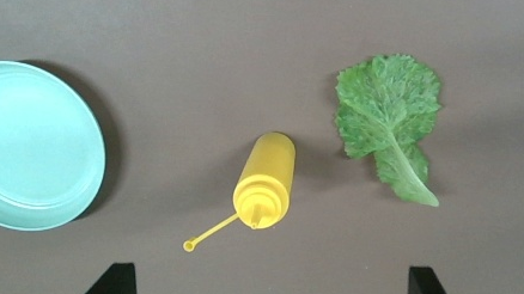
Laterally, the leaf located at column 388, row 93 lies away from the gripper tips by 3.9 in to the right.
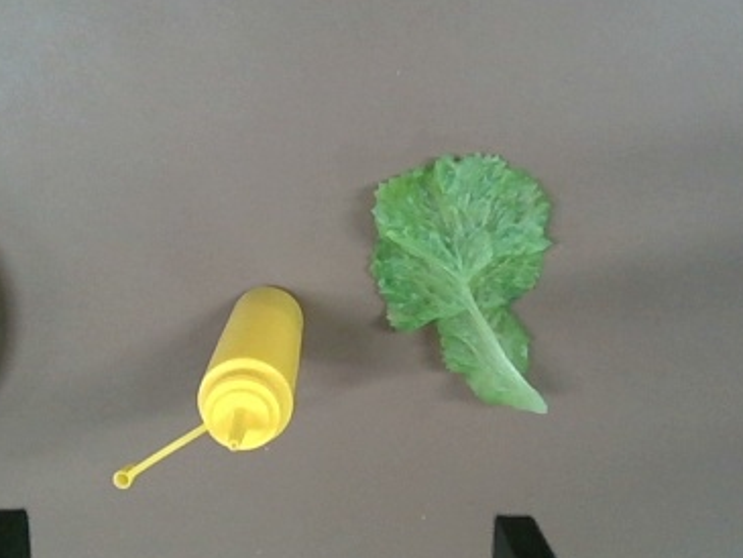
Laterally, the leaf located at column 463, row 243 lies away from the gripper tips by 4.0 in to the right.
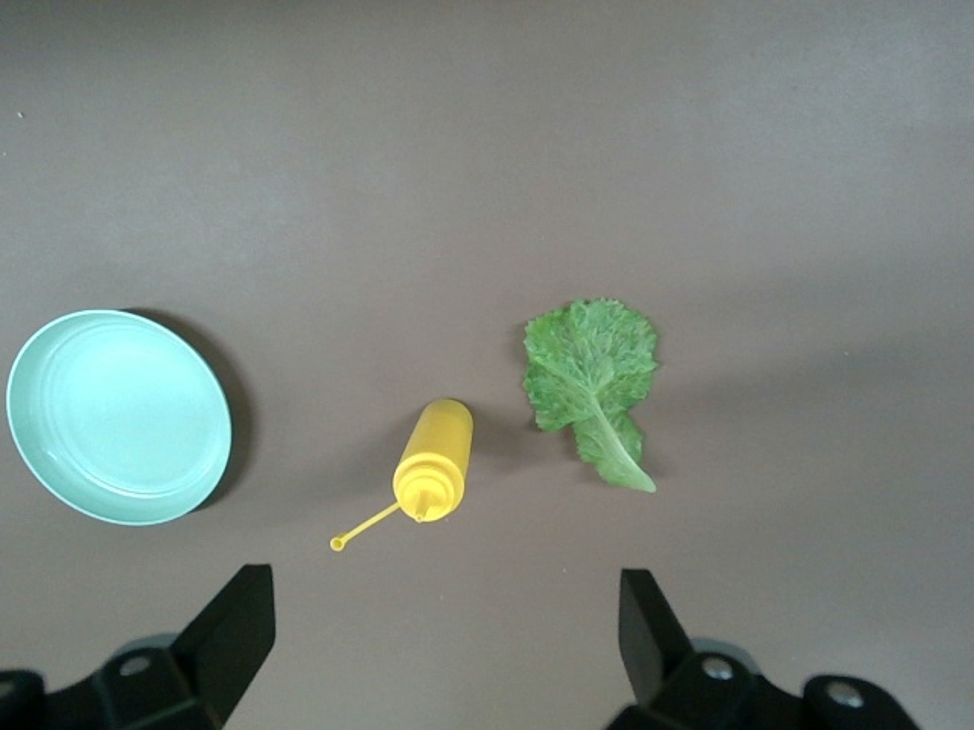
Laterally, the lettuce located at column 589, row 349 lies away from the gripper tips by 3.8 in to the right.
